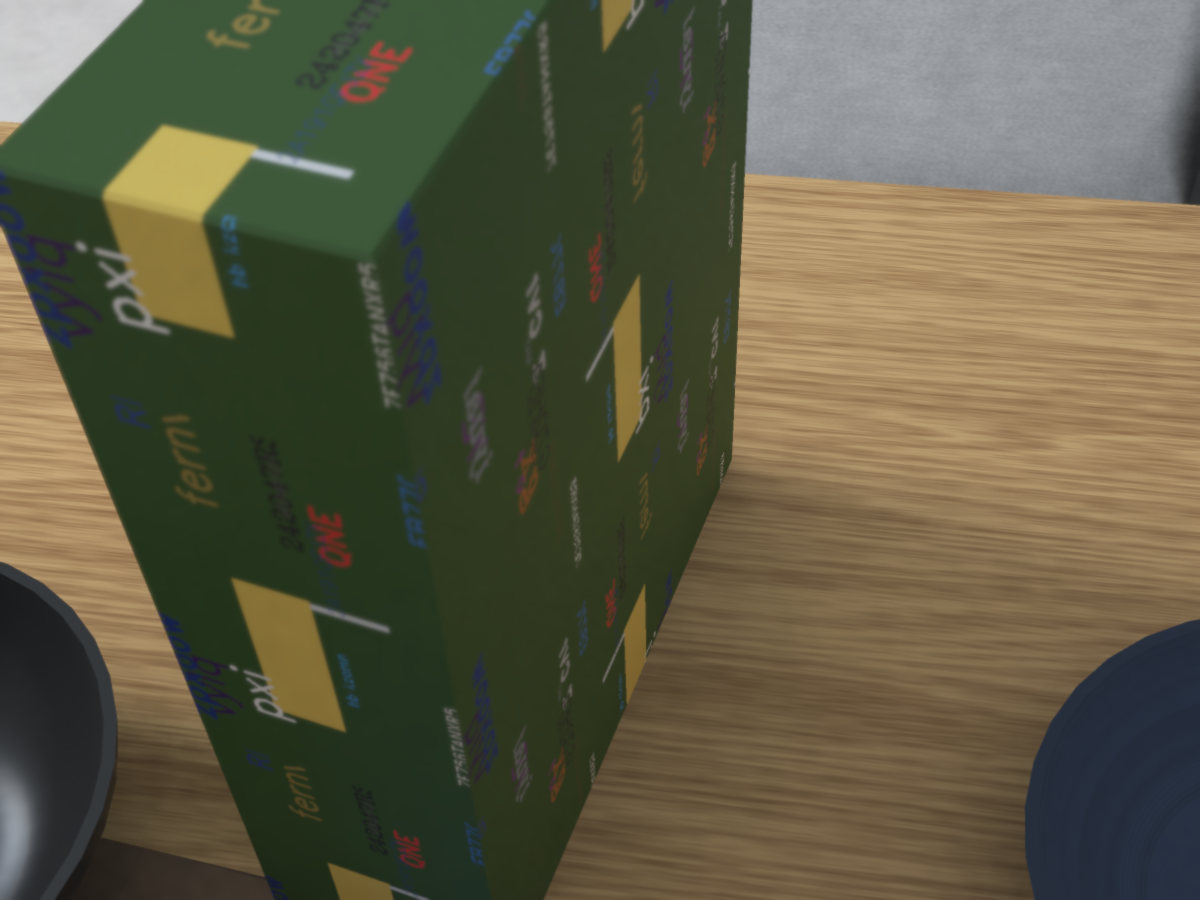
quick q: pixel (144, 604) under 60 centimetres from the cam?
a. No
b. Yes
b
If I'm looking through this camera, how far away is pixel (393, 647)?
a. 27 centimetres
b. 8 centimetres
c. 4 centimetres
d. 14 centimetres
a
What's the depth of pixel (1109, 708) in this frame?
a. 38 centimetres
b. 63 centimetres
a
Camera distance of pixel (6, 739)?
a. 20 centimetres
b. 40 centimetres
b
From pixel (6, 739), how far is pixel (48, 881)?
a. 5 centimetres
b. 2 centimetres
a
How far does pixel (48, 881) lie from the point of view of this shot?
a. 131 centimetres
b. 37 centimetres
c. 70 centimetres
b
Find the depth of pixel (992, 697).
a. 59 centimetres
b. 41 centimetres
b
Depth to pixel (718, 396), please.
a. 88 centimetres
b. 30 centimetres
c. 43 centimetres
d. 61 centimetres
c
